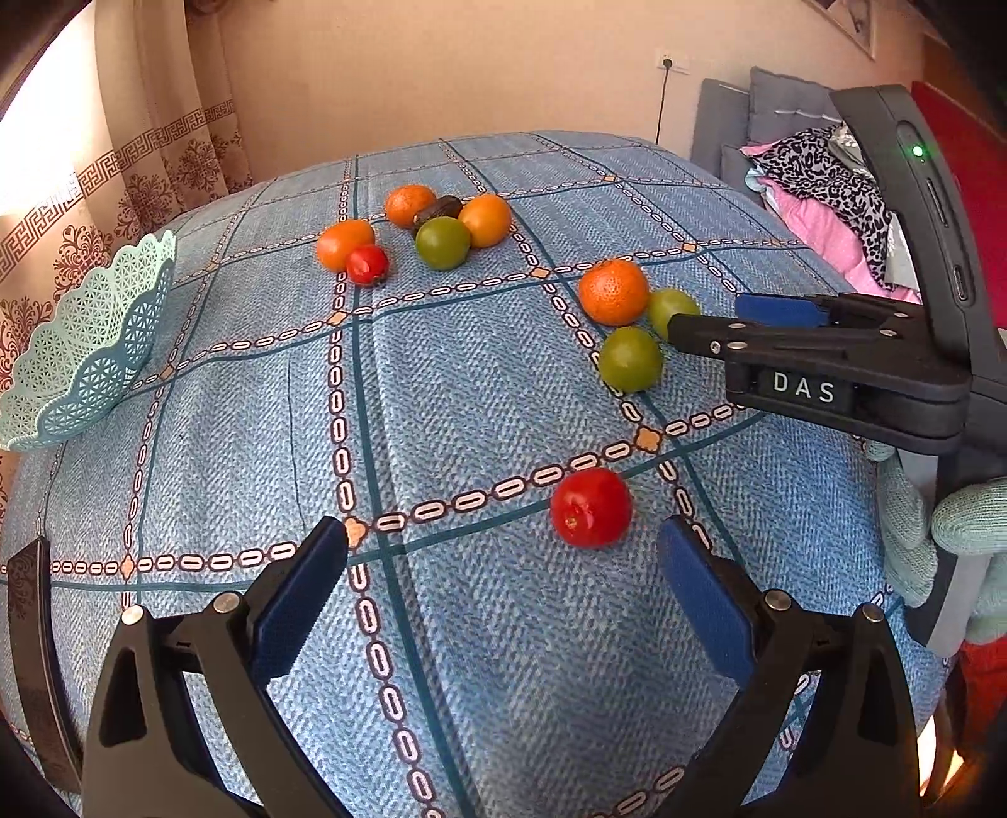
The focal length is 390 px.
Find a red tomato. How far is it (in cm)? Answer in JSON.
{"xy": [591, 507], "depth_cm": 12.1}
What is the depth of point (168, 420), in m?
0.159
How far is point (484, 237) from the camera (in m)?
0.241
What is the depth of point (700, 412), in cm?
17.0
